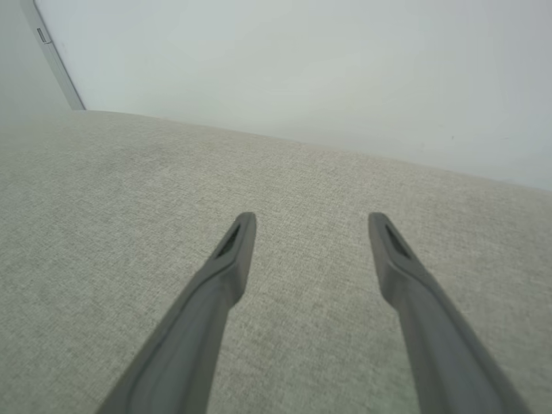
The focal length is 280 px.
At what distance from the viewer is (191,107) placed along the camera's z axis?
25.16 inches

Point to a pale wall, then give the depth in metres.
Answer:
(344, 69), 0.420 metres

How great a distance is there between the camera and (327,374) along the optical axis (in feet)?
0.412

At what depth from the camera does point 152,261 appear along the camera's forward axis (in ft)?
0.635

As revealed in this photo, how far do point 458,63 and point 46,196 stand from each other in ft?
1.596

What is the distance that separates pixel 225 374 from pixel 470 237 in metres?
0.177

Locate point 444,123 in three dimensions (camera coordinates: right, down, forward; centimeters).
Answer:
(24.5, -12.3, 38.3)

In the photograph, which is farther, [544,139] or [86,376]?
[544,139]

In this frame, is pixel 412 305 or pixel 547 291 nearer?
pixel 412 305

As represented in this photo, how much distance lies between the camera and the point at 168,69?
61.4cm

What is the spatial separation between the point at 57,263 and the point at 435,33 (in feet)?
1.499

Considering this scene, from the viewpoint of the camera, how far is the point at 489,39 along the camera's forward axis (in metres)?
0.305

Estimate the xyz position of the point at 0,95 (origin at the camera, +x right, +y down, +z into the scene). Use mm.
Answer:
(-670, -270, 715)

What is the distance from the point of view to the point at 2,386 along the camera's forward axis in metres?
0.139

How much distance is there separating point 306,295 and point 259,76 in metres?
0.450

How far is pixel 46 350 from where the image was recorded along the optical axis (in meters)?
0.151

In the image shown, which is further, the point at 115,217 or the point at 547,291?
the point at 115,217

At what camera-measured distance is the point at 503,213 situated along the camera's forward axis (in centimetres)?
20.3
